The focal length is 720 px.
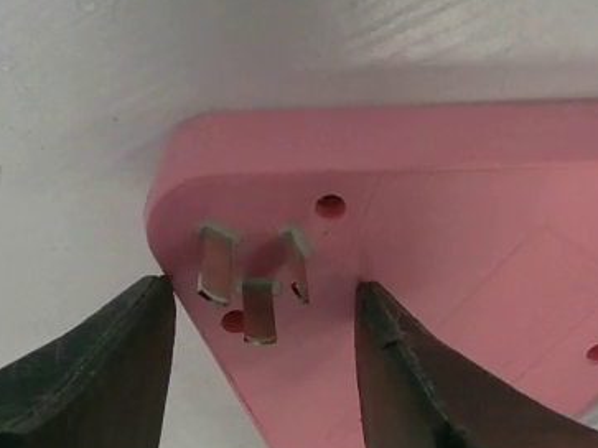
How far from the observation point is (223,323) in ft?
0.500

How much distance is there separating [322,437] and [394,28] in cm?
9.7

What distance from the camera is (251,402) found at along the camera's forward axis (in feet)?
0.543

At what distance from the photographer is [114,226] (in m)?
0.173

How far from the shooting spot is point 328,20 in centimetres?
14.8

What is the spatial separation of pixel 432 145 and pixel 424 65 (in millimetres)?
23

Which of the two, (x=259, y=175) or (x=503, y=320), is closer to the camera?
(x=259, y=175)

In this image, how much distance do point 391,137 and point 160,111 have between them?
0.051 m

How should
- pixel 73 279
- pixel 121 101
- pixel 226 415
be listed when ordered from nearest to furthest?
1. pixel 121 101
2. pixel 73 279
3. pixel 226 415

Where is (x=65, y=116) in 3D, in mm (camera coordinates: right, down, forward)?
(-52, -24, 157)

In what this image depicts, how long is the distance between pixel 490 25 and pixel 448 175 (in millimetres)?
38

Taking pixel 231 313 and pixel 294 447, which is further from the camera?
pixel 294 447

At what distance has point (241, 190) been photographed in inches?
5.37

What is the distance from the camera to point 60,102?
15.5cm

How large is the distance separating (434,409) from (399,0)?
0.310ft

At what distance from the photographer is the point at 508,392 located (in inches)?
3.47

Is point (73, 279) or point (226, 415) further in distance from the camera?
point (226, 415)

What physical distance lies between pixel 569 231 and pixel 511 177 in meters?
0.020

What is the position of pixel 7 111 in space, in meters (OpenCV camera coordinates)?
(-0.064, -0.025, 0.155)

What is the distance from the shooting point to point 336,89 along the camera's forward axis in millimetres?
157

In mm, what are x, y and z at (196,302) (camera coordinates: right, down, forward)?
(-21, 16, 149)

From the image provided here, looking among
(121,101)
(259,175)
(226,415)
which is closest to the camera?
(259,175)

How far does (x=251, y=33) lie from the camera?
0.149 meters
